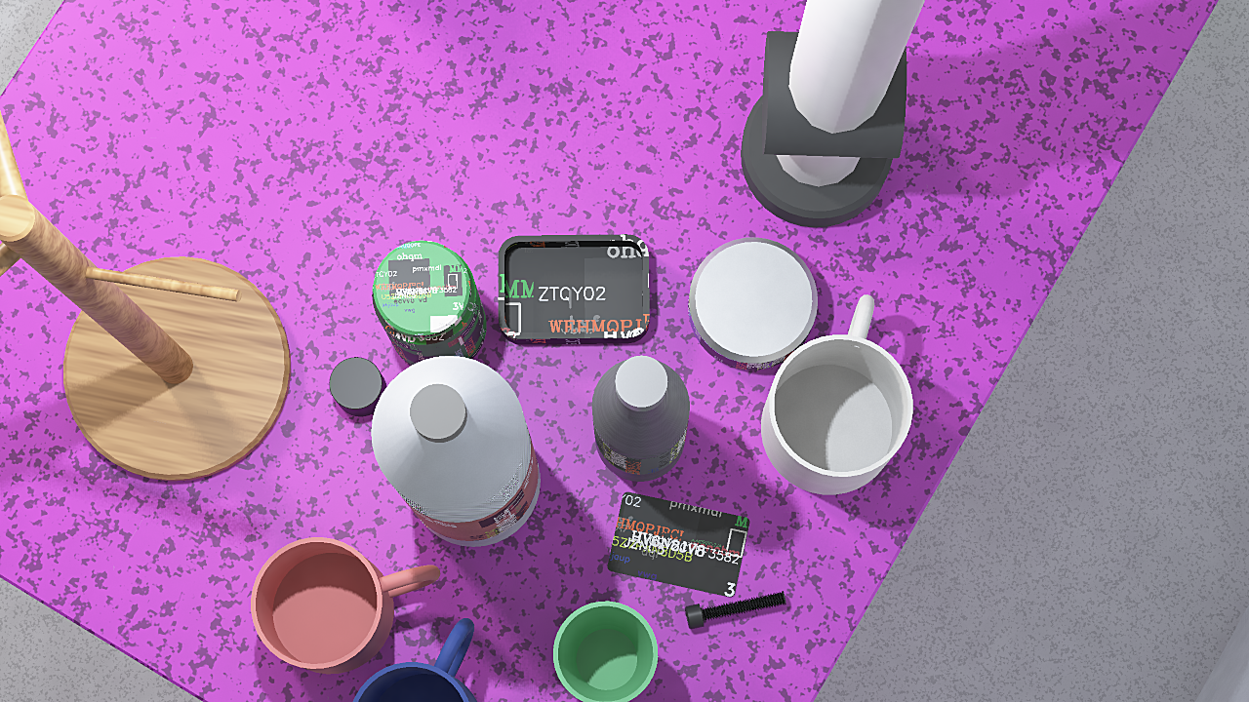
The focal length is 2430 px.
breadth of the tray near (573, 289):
0.10 m
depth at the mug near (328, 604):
1.60 m
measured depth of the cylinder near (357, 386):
1.59 m
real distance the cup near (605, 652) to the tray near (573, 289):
0.24 m
